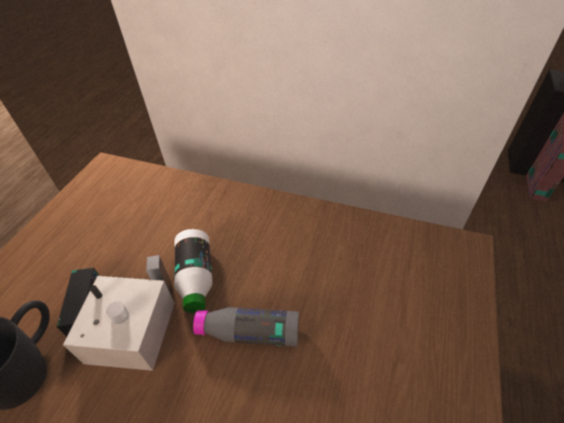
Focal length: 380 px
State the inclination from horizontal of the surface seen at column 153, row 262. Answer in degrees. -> 0°
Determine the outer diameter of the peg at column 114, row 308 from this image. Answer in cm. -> 2.1 cm
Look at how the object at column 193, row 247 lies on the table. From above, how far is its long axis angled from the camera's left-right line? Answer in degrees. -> 79°
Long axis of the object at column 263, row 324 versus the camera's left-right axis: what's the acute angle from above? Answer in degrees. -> 5°
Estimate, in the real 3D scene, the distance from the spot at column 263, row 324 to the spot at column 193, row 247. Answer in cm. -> 15.5 cm
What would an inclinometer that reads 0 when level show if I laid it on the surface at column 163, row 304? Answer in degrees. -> 90°
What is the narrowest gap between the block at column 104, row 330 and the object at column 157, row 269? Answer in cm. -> 0.9 cm
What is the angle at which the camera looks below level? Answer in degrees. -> 47°
